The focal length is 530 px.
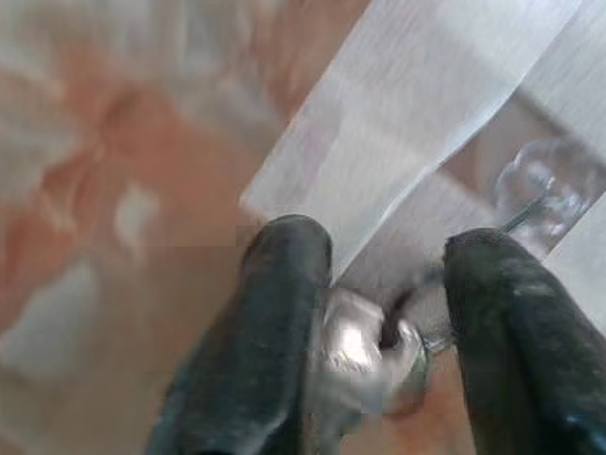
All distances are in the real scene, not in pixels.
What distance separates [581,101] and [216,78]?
0.080 m

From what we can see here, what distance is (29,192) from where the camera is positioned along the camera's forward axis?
0.373ft

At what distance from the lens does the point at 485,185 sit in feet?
0.392

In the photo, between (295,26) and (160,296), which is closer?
(295,26)

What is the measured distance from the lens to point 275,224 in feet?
0.362

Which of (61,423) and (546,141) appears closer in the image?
(546,141)

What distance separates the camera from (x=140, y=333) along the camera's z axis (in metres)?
0.130

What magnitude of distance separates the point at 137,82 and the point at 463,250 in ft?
0.241

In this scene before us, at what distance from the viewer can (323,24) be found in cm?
10.3

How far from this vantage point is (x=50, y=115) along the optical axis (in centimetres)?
10.7

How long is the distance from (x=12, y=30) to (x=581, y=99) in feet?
0.384

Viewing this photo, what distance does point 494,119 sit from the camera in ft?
0.371

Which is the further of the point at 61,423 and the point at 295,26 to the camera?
the point at 61,423

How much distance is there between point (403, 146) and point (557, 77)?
0.120 ft

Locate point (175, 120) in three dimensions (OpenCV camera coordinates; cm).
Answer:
(-2.6, -2.2, 11.0)

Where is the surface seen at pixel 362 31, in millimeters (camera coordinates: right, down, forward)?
(12, -39, 104)

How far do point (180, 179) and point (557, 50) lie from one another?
0.280 ft

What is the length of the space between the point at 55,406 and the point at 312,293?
94 millimetres

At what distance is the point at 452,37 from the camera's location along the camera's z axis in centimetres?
10.5

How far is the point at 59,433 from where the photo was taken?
0.467ft

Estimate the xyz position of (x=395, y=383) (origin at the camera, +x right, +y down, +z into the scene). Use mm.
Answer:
(23, 38, 128)
